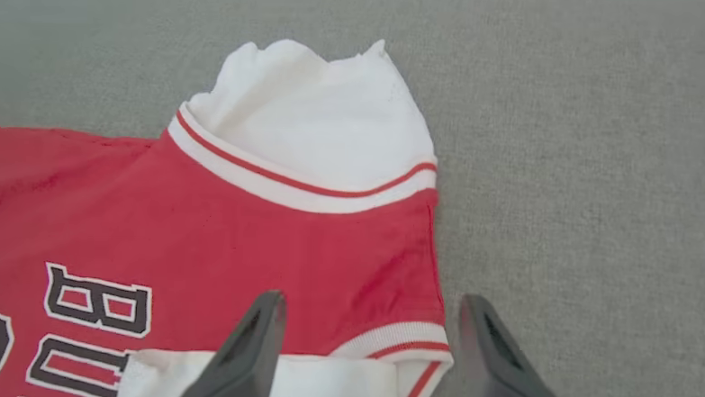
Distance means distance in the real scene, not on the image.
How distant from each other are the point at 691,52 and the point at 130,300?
360 millimetres

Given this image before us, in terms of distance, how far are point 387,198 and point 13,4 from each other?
40.4cm

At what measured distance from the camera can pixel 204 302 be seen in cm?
21.6

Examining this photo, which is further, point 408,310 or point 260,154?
point 260,154

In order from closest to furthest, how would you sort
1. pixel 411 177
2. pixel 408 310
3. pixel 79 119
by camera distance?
1. pixel 408 310
2. pixel 411 177
3. pixel 79 119

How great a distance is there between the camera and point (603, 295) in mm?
194

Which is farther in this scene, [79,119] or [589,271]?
[79,119]

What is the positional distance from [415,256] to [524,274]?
5.3cm

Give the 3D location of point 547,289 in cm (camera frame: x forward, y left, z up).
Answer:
(19.9, -9.1, -4.2)

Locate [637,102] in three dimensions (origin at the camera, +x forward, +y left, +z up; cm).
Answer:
(25.3, -16.5, 5.6)

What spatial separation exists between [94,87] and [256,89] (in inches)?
5.27

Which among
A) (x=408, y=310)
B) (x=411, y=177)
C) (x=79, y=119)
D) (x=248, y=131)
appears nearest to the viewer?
(x=408, y=310)

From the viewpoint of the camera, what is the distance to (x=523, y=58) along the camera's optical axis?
28.2 cm

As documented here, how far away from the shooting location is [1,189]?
0.272 m

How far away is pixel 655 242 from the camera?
205 millimetres

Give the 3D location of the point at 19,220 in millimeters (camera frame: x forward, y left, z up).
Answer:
(259, 193, -13)

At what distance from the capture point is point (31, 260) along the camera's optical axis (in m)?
0.243

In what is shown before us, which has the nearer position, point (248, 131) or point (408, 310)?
point (408, 310)

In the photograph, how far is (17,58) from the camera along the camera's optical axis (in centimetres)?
34.9

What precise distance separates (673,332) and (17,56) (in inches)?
18.21

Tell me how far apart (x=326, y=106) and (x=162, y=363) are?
5.98 inches

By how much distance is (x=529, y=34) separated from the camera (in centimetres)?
29.6

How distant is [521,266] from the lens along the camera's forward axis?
20.5 centimetres
